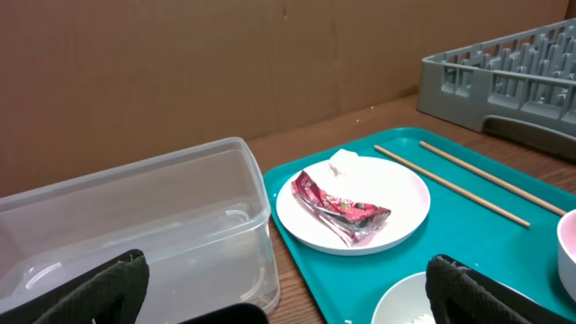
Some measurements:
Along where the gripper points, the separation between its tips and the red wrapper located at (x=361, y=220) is 19.3 centimetres.
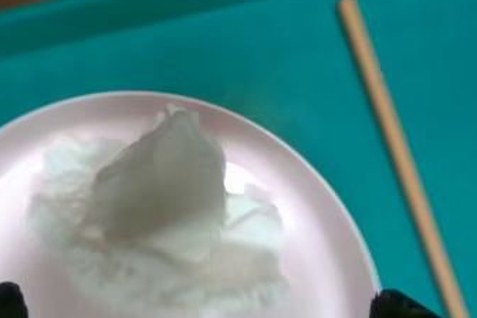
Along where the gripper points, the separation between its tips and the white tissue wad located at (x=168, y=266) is 7.0 centimetres.
